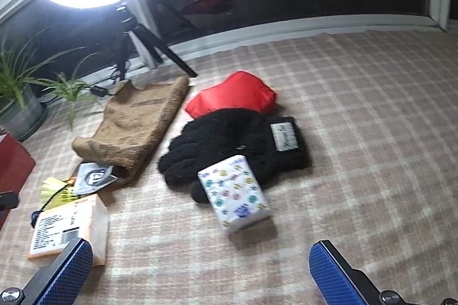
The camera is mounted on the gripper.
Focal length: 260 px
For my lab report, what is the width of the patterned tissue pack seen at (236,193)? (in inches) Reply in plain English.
Edge to edge, the patterned tissue pack seen at (236,193) spans 2.1 in.
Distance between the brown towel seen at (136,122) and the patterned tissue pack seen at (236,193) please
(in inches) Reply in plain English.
The estimated distance from the patterned tissue pack seen at (236,193) to the brown towel seen at (136,122) is 10.1 in.
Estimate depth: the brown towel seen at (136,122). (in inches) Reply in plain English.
From the look of it, the brown towel seen at (136,122) is 17.4 in from the camera.
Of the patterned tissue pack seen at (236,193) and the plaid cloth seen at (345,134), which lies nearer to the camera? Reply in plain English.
Comparing how far the patterned tissue pack seen at (236,193) and the plaid cloth seen at (345,134) are from the camera, the nearer is the patterned tissue pack.
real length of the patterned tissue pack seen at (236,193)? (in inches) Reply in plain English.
The overall length of the patterned tissue pack seen at (236,193) works out to 3.0 in.
